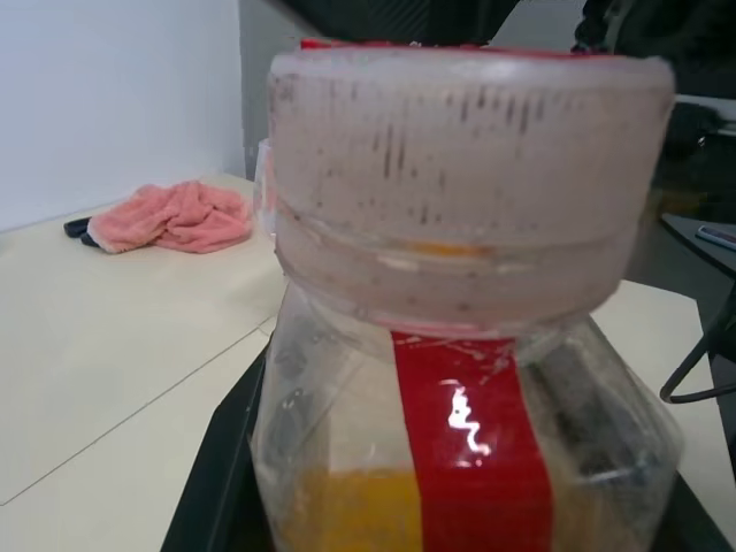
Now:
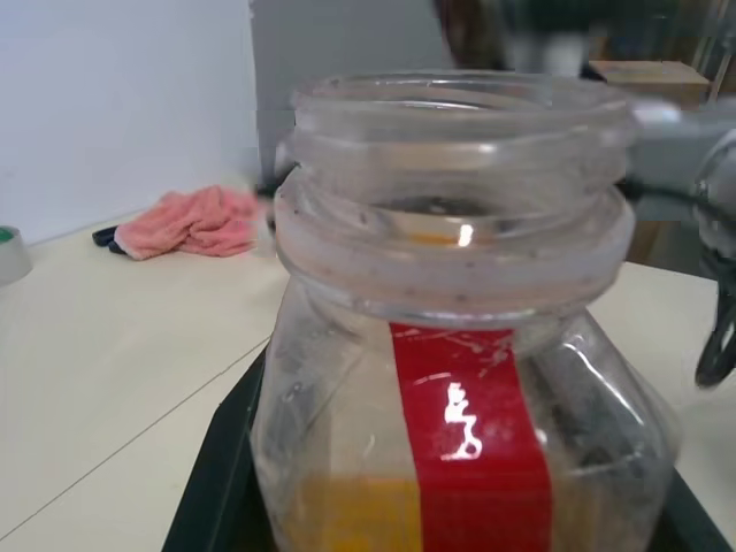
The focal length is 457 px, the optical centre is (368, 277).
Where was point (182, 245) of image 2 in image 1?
[158, 240]
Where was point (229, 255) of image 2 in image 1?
[207, 252]
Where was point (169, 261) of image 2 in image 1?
[145, 256]
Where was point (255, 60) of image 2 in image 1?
[241, 56]
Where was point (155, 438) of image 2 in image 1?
[126, 438]
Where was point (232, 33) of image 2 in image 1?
[218, 28]
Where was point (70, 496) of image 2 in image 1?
[31, 498]
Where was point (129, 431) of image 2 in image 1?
[98, 430]
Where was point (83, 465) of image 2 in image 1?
[46, 465]
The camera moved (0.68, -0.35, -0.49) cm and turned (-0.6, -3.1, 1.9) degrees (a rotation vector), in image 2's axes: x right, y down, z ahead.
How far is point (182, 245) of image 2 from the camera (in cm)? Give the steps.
Match in image 1: (158, 240)
Lens distortion: small
With the camera's turn undone = (158, 240) rotated by (0.6, 3.1, -1.9) degrees = (186, 243)
Disparity in x = 186 - 182 = 4 px, too small to triangulate
Depth by eye ≈ 57.4 cm
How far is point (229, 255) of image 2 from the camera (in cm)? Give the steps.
Match in image 1: (207, 252)
Lens distortion: small
With the camera's turn undone = (207, 252) rotated by (0.6, 3.1, -1.9) degrees = (233, 253)
Disparity in x = 233 - 229 = 4 px, too small to triangulate
Depth by eye ≈ 57.0 cm
